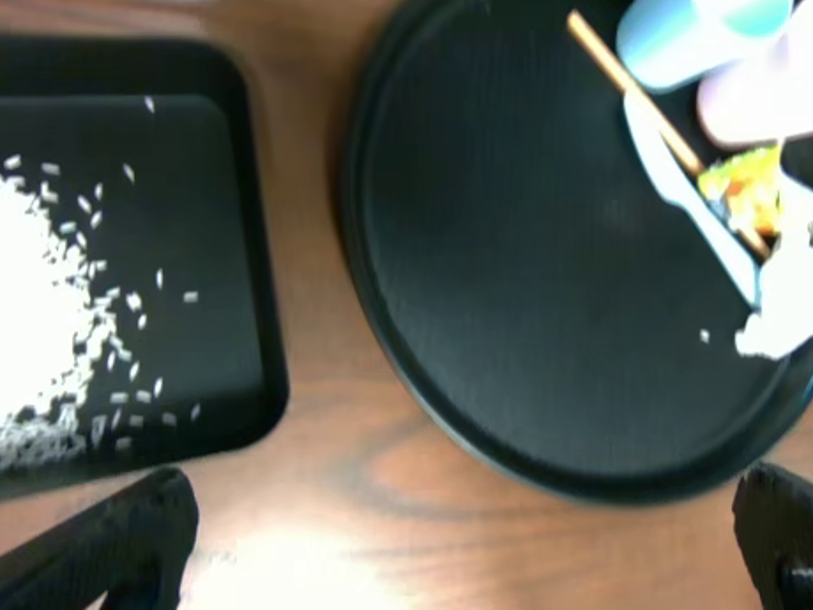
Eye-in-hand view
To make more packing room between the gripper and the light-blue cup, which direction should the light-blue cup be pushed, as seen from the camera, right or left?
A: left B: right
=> B
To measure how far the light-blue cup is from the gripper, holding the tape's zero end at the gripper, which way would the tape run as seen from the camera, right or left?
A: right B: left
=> A
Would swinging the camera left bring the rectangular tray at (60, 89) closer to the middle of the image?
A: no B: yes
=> B
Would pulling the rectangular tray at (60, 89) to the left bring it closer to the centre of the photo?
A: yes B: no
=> B
